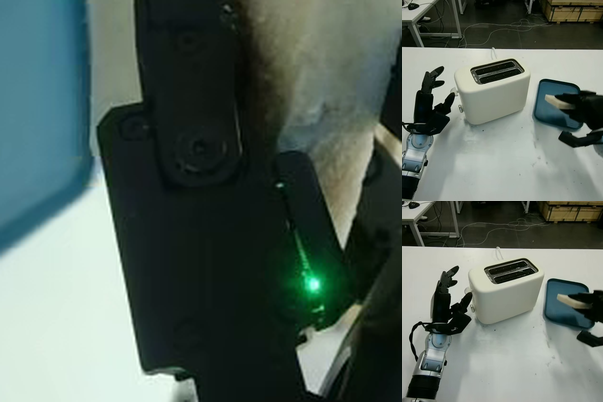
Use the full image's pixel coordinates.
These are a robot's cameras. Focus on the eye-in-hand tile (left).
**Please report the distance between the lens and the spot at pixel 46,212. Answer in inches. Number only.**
12.6

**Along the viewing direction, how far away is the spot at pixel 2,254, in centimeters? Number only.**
29.0

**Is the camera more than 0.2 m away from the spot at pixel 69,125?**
Yes

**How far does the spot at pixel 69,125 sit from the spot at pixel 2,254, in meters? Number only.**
0.079

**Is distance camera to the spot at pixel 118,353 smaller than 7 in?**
No

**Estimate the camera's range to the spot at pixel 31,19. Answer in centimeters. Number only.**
28.0

